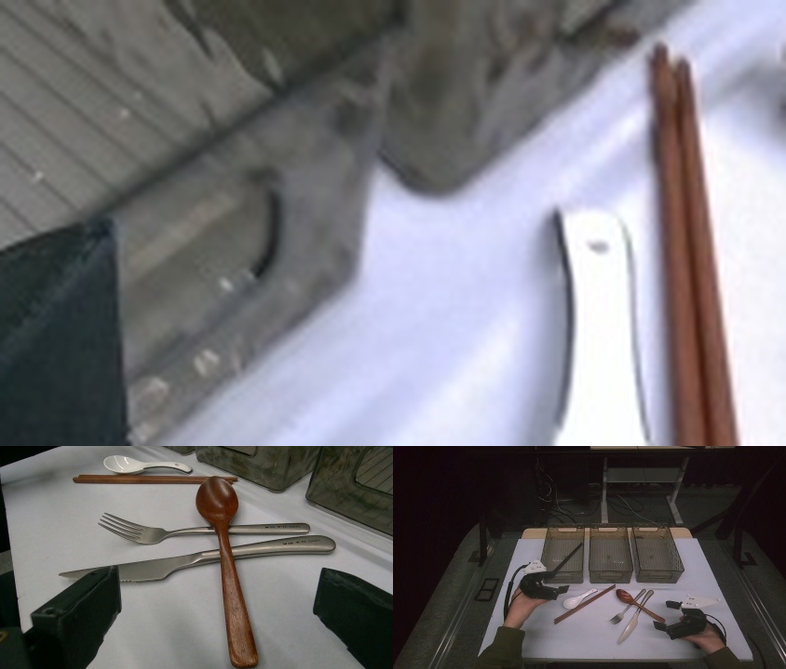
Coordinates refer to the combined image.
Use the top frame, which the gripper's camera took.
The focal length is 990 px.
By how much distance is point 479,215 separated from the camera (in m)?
0.245

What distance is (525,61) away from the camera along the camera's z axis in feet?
0.755

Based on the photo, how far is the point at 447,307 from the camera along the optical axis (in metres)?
0.227

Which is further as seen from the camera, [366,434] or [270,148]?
[366,434]

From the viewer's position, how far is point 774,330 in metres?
0.233

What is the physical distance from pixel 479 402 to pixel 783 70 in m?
0.153

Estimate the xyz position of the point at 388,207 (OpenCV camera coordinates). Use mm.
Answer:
(-1, -4, 244)

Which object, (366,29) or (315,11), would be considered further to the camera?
(315,11)

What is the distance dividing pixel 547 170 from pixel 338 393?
0.282 ft

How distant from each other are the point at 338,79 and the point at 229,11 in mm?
58

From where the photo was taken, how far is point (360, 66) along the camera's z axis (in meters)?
0.168

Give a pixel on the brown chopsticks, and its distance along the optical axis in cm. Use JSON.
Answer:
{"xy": [697, 357], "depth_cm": 22.2}

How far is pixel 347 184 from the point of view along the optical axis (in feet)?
0.636

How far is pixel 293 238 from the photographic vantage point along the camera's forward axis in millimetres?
188

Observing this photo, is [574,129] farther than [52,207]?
Yes

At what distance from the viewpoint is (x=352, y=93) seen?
0.563ft

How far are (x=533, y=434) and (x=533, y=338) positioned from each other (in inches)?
0.95

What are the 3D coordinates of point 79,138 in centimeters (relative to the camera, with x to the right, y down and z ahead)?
(-7.8, -2.1, 24.4)
